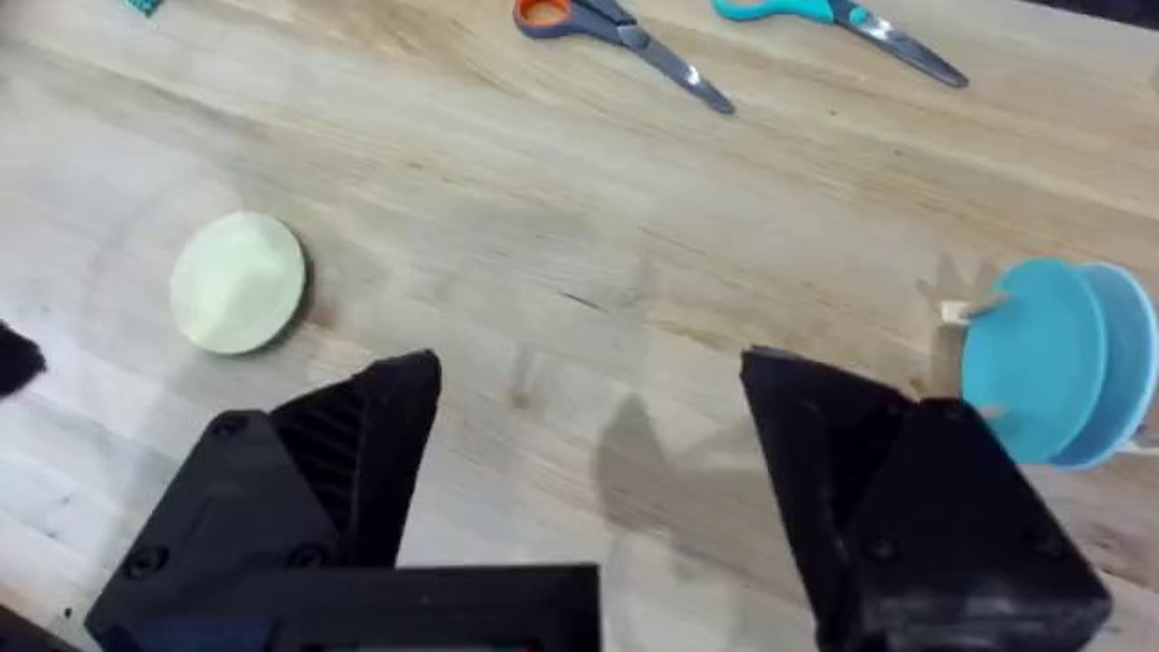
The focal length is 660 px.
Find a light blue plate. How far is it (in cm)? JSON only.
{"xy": [1036, 341], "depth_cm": 35.8}
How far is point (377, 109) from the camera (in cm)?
54.2
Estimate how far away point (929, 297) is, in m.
0.445
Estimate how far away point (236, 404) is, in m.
0.511
